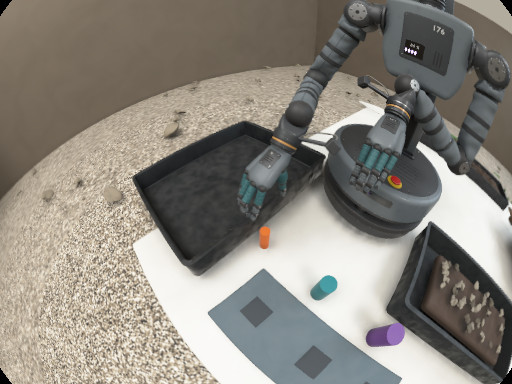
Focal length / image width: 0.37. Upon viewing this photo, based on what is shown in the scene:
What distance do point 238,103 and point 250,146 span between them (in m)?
0.688

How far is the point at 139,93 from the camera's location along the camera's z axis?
166.3 centimetres

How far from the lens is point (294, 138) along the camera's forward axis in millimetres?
360

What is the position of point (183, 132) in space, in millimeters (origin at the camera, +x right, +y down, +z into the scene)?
(-447, -367, 1057)

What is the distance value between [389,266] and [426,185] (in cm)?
27.9

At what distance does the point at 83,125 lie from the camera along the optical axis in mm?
1348

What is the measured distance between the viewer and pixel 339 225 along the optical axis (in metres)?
0.581

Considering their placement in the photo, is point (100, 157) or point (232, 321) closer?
point (232, 321)

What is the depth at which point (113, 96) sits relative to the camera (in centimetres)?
145.4

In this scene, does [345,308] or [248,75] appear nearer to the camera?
[345,308]

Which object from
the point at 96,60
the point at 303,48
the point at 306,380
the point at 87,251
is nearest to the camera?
the point at 306,380

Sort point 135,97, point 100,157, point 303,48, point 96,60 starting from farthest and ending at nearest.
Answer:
1. point 303,48
2. point 135,97
3. point 96,60
4. point 100,157

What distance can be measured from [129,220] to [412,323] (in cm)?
99.3

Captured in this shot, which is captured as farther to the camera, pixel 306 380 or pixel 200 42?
pixel 200 42

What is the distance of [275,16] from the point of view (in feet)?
6.828

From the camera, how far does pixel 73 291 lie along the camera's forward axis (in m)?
0.369

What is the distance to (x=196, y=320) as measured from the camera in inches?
15.05

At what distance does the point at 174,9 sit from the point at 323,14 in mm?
2985

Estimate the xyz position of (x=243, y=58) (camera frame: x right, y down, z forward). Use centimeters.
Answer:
(-18.7, -199.5, 230.2)

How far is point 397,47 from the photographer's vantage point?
0.828 ft

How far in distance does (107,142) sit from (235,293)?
4.606 ft

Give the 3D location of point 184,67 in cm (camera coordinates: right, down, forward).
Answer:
(-88.7, -154.4, 184.9)

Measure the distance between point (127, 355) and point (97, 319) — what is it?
15.7 cm
